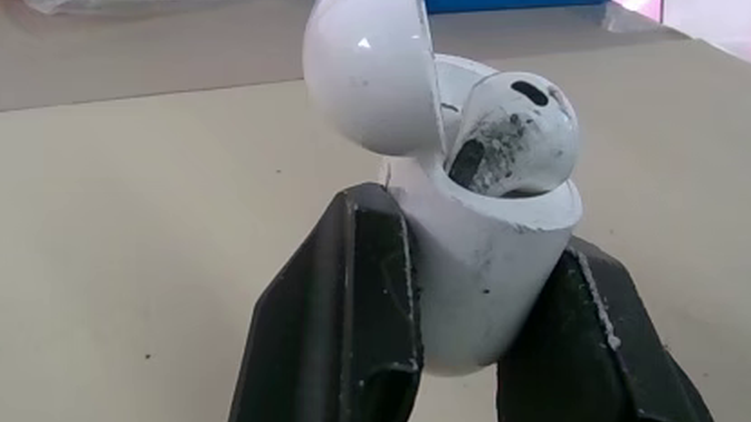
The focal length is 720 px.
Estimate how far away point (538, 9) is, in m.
0.64
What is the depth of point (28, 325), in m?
0.19
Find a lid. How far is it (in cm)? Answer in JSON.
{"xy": [368, 60], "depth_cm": 6.5}
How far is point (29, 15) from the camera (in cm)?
35.8
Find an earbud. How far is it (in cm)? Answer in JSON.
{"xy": [518, 142], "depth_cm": 6.9}
